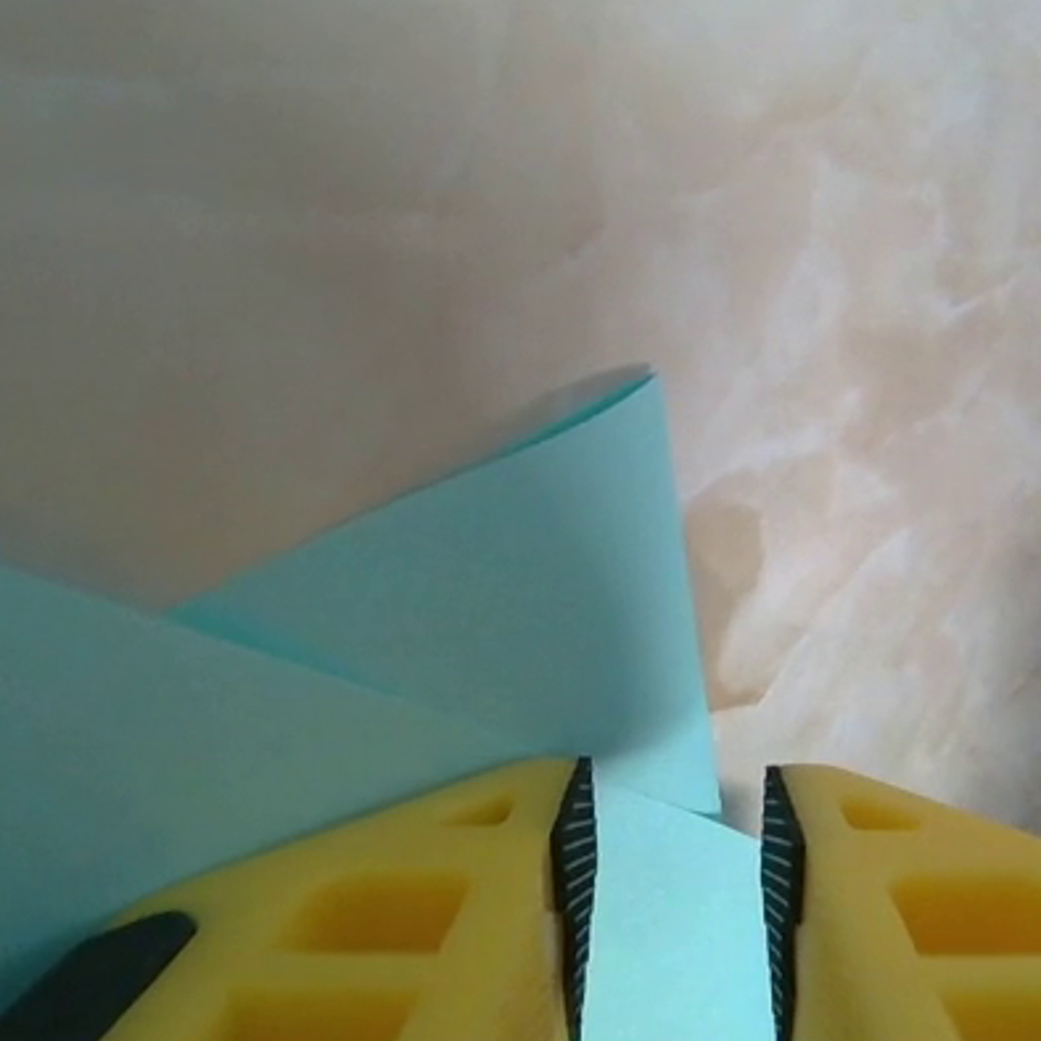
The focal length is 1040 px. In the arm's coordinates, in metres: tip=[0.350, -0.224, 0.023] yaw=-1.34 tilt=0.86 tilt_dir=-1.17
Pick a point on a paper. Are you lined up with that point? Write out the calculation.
Paper: at (513, 595)
Where the gripper would land if lowered straight down: (603, 767)
Offset right in the picture: about -0.009 m
Offset up in the picture: about 0.022 m
Picture right, in the arm's axes = (cos(yaw), sin(yaw)) = (cos(-1.34), sin(-1.34)) = (0.229, -0.973)
Picture up, in the arm's axes = (-sin(yaw), cos(yaw)) = (0.973, 0.229)
Move = offset right * picture right + offset up * picture up = -0.009 * (0.229, -0.973) + 0.022 * (0.973, 0.229) = (0.019, 0.014) m
New position = tip + move = (0.350, -0.224) + (0.019, 0.014) = (0.369, -0.210) m
Length of the move = sqrt(0.019^2 + 0.014^2) = 0.024 m
Lined up (within 0.02 m)? 0.024 >= 0.02, so no
